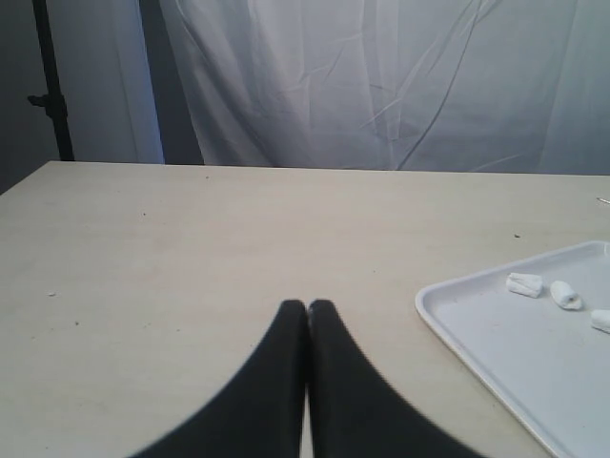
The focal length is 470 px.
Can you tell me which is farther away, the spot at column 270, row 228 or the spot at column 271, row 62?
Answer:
The spot at column 271, row 62
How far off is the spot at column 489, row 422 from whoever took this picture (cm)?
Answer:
Approx. 31.6 centimeters
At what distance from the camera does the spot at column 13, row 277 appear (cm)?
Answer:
Approx. 45.3 centimeters
